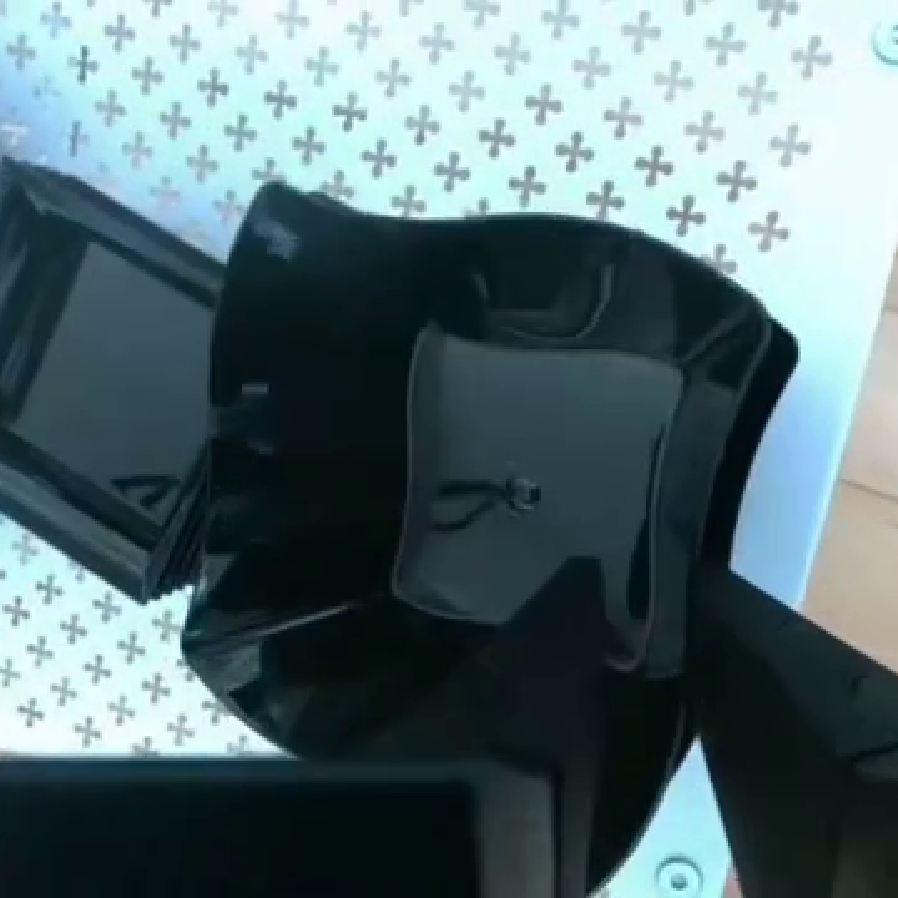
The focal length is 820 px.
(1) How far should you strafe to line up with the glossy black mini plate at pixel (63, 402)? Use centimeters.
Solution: left by 11.5
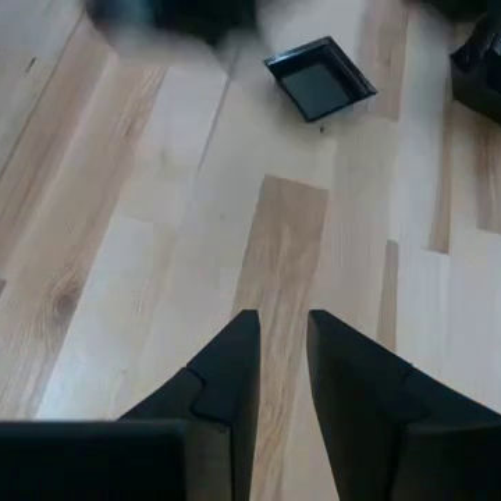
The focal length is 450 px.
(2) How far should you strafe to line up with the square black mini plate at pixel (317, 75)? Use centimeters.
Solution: right by 4.4
